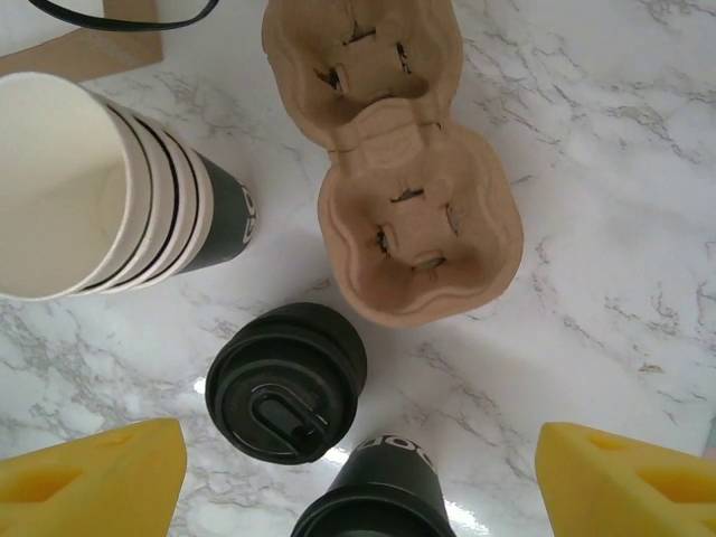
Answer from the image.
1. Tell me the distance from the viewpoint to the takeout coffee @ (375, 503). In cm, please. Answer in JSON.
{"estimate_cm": 20.5}
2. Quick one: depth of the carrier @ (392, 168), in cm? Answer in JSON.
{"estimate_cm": 25.7}
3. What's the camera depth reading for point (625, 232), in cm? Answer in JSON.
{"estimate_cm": 28.3}
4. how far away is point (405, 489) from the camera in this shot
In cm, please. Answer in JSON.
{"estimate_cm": 21.1}
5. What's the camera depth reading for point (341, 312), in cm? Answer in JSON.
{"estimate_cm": 31.5}
